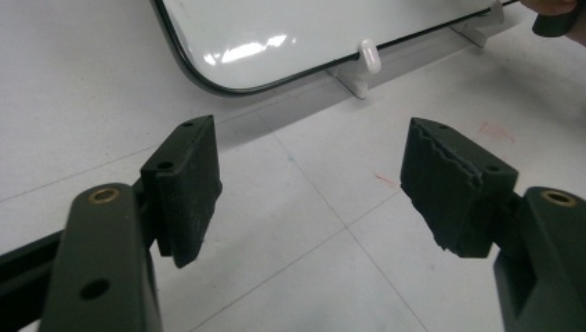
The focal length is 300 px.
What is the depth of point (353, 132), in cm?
19.7
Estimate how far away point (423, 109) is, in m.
0.223
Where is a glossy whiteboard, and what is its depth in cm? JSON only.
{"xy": [250, 43], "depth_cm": 15.7}
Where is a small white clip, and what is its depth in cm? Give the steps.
Location: (353, 72)
Opposite edges: (345, 85), (376, 49)
Span in pixels = √((376 - 345)² + (85 - 49)²) = 48 px
True span ≈ 3.2 cm
Distance from the camera = focal length × true span / span in pixels = 300 × 3.2 / 48 = 20.0 cm
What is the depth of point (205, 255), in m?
0.136
